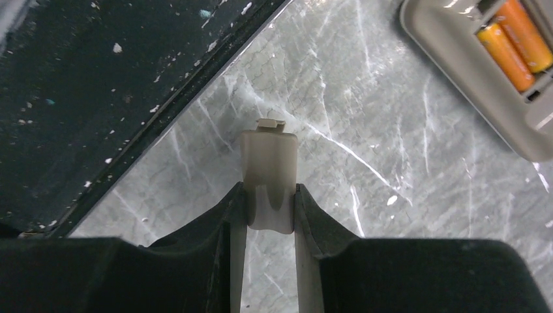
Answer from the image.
the remote located at 456,59 depth value: 126 millimetres
measured distance the remote located at 456,59 to the spot at pixel 330,19: 59 millimetres
true distance the spot at pixel 27,36 to the spot at pixel 437,216: 251 millimetres
which farther the spot at pixel 27,36 vs the spot at pixel 47,186: the spot at pixel 47,186
closer one (the spot at pixel 193,92, the spot at pixel 154,228): the spot at pixel 193,92
farther item, the spot at pixel 173,51 vs the spot at pixel 437,216: the spot at pixel 437,216
measured depth of the spot at pixel 330,19: 129 millimetres
